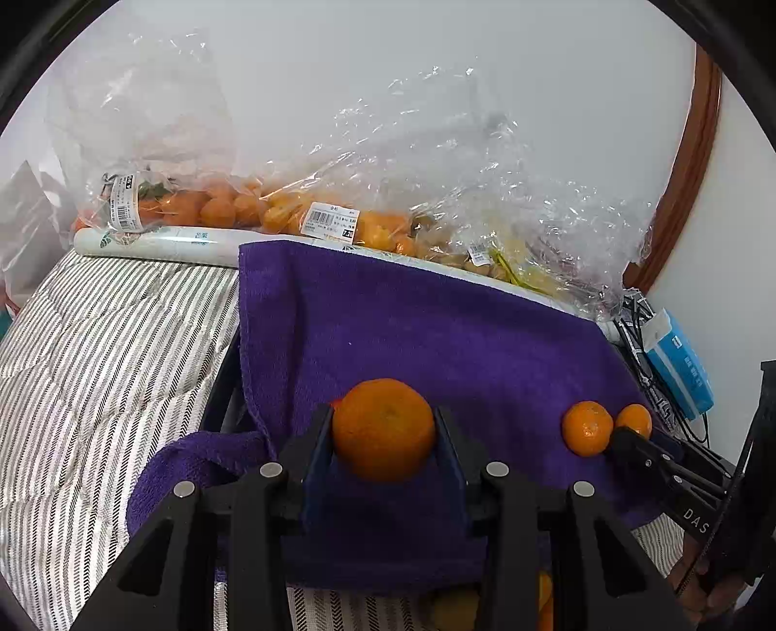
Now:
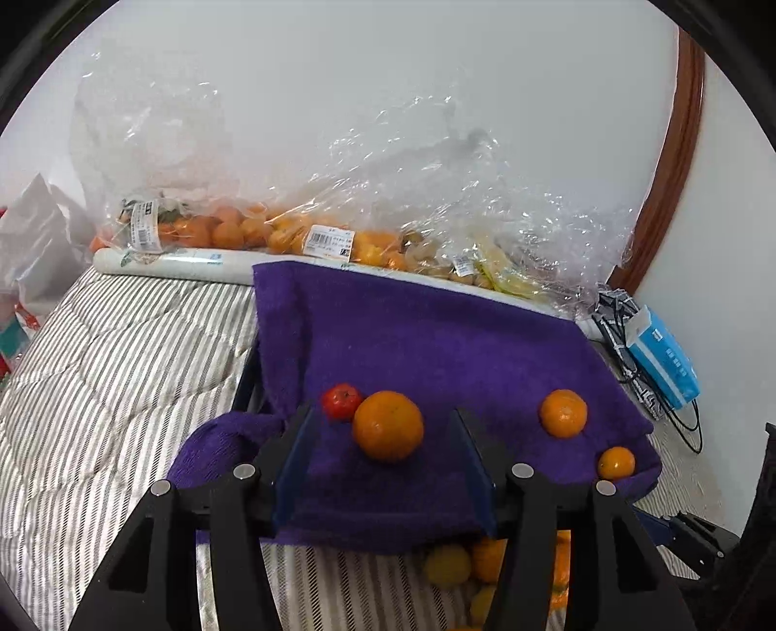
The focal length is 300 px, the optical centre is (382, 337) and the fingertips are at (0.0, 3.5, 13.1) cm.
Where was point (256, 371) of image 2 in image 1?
[234, 373]
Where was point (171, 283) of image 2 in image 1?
[152, 266]
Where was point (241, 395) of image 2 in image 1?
[214, 404]
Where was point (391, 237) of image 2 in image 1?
[400, 219]
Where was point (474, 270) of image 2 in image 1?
[490, 260]
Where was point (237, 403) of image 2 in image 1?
[208, 414]
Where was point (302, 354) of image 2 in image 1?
[292, 351]
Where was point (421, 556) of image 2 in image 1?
[427, 603]
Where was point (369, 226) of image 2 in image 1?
[376, 206]
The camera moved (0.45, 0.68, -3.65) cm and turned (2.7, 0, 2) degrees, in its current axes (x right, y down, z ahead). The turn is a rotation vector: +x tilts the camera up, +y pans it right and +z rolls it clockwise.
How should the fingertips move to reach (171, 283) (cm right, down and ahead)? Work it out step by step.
Same point in image 1: (152, 266)
Lens distortion: too large to triangulate
Depth: about 25.1 cm
Right of the camera: about -22.0 cm
Down from the camera: about -5.6 cm
From the fingertips = (right, down, depth) - fingertips = (-22.0, -5.6, 25.1) - (0.0, 3.5, 13.1) = (-22.0, -9.1, 12.0) cm
Between the fingers? no
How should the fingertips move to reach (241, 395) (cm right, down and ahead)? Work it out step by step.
Same point in image 1: (214, 404)
Lens distortion: too large to triangulate
Depth: about 14.4 cm
Right of the camera: about -7.5 cm
Down from the camera: about 3.1 cm
From the fingertips = (right, down, depth) - fingertips = (-7.5, 3.1, 14.4) - (0.0, 3.5, 13.1) = (-7.5, -0.4, 1.3) cm
Between the fingers? no
